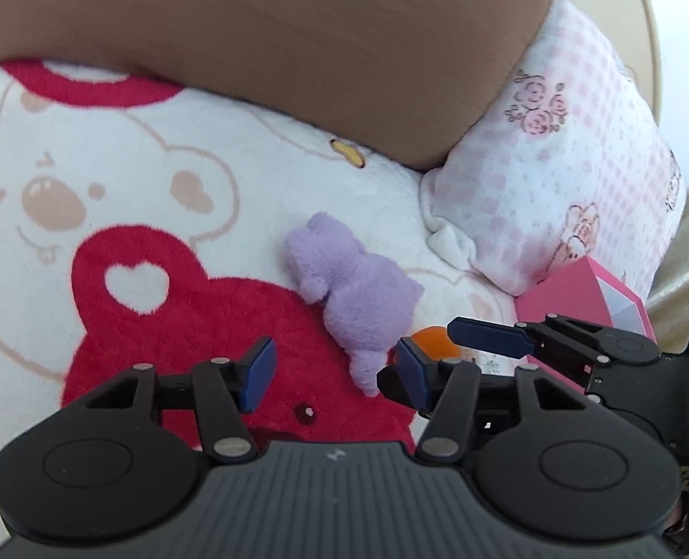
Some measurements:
point x=433, y=331 depth (from camera) (metres) ... 0.257
distance from point x=397, y=12 to point x=612, y=179 (metres) ... 0.367
nearest pick (point x=397, y=12, point x=224, y=338) ... point x=224, y=338
